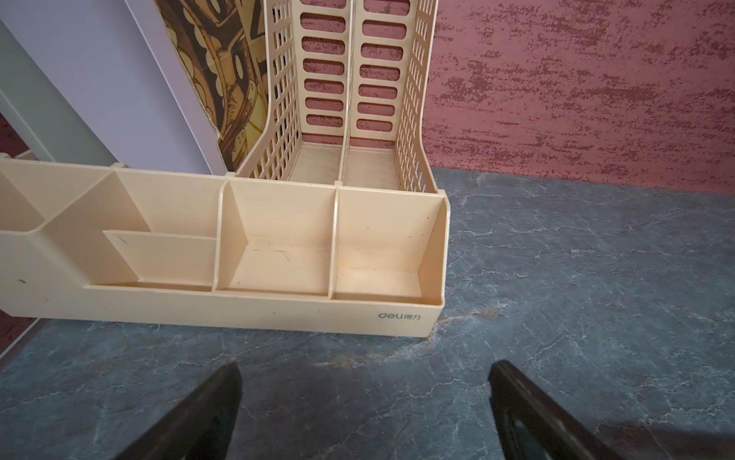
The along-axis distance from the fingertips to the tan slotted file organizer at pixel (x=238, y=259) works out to 116 mm.
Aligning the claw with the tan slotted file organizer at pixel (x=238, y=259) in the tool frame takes 104 mm to the left and 30 mm down.
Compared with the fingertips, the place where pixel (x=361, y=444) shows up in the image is lower.
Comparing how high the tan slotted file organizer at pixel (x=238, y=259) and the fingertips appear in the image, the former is higher.
